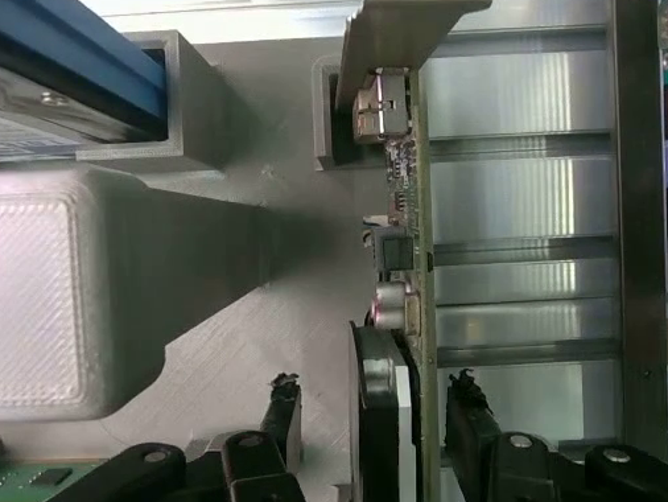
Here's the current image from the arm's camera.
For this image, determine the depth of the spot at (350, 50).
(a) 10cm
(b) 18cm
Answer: a
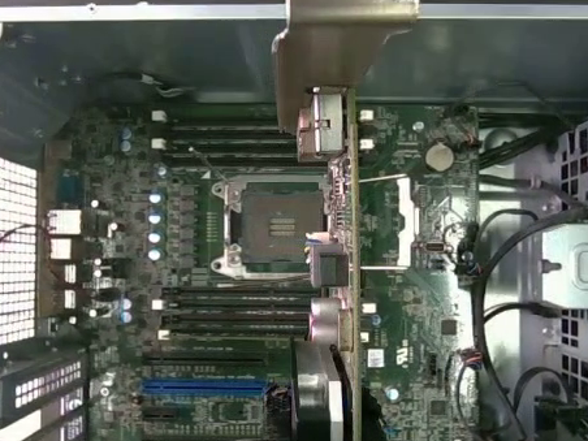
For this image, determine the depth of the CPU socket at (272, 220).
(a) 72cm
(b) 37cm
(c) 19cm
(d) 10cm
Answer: b
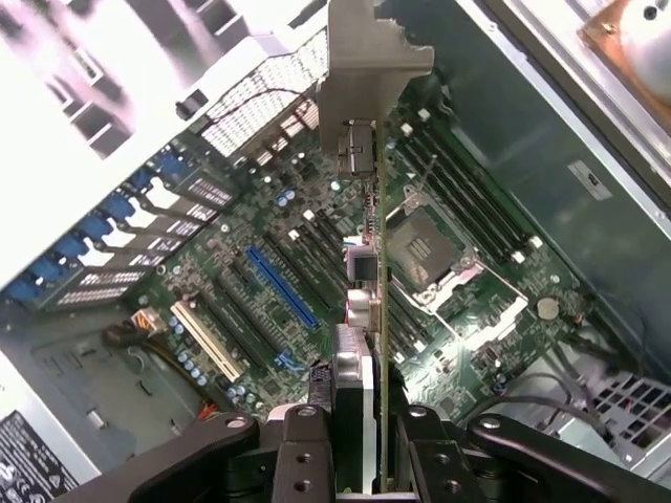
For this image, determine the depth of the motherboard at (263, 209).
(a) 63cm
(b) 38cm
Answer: b
